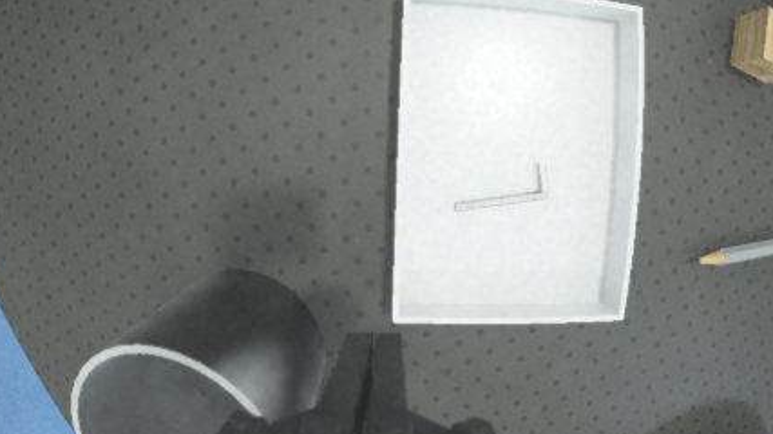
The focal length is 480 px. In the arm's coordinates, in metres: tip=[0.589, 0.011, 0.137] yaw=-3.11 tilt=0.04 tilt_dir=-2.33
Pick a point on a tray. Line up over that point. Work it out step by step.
Tray: pixel (489, 140)
Where the gripper would land: (385, 262)
Error right in the picture ~ 0.050 m
Error up in the picture ~ 0.060 m
Picture right, in the arm's axes = (cos(yaw), sin(yaw)) = (cos(-3.11), sin(-3.11)) = (-1.000, -0.032)
Picture up, in the arm's axes = (-sin(yaw), cos(yaw)) = (0.032, -1.000)
Move = error right * picture right + error up * picture up = 0.050 * (-1.000, -0.032) + 0.060 * (0.032, -1.000) = (-0.048, -0.062) m
Goal = tip + move = (0.589, 0.011) + (-0.048, -0.062) = (0.541, -0.051) m
Length of the move = sqrt((-0.048)**2 + (-0.062)**2) = 0.078 m
Lined up already (within 0.02 m)? 0.078 >= 0.02, so no
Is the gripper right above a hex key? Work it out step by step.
Hex key: pixel (511, 198)
Where the gripper would land: (385, 262)
Error right in the picture ~ 0.060 m
Error up in the picture ~ 0.033 m
Picture right, in the arm's axes = (cos(yaw), sin(yaw)) = (cos(-3.11), sin(-3.11)) = (-1.000, -0.032)
Picture up, in the arm's axes = (-sin(yaw), cos(yaw)) = (0.032, -1.000)
Move = error right * picture right + error up * picture up = 0.060 * (-1.000, -0.032) + 0.033 * (0.032, -1.000) = (-0.059, -0.035) m
Goal = tip + move = (0.589, 0.011) + (-0.059, -0.035) = (0.530, -0.024) m
Length of the move = sqrt((-0.059)**2 + (-0.035)**2) = 0.069 m
Lined up (within 0.02 m)? 0.069 >= 0.02, so no
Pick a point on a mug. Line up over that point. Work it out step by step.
Mug: pixel (178, 405)
Where the gripper would land: (385, 262)
Error right in the picture ~ -0.109 m
Error up in the picture ~ -0.075 m
Picture right, in the arm's axes = (cos(yaw), sin(yaw)) = (cos(-3.11), sin(-3.11)) = (-1.000, -0.032)
Picture up, in the arm's axes = (-sin(yaw), cos(yaw)) = (0.032, -1.000)
Move = error right * picture right + error up * picture up = -0.109 * (-1.000, -0.032) + (-0.075) * (0.032, -1.000) = (0.107, 0.078) m
Goal = tip + move = (0.589, 0.011) + (0.107, 0.078) = (0.696, 0.089) m
Length of the move = sqrt(0.107**2 + 0.078**2) = 0.132 m
Lined up already (within 0.02 m)? 0.132 >= 0.02, so no
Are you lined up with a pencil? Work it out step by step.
Pencil: pixel (772, 246)
Where the gripper would land: (385, 262)
Error right in the picture ~ 0.231 m
Error up in the picture ~ 0.004 m
Picture right, in the arm's axes = (cos(yaw), sin(yaw)) = (cos(-3.11), sin(-3.11)) = (-1.000, -0.032)
Picture up, in the arm's axes = (-sin(yaw), cos(yaw)) = (0.032, -1.000)
Move = error right * picture right + error up * picture up = 0.231 * (-1.000, -0.032) + 0.004 * (0.032, -1.000) = (-0.231, -0.011) m
Goal = tip + move = (0.589, 0.011) + (-0.231, -0.011) = (0.358, 0.000) m
Length of the move = sqrt((-0.231)**2 + (-0.011)**2) = 0.231 m
Lined up (within 0.02 m)? 0.231 >= 0.02, so no
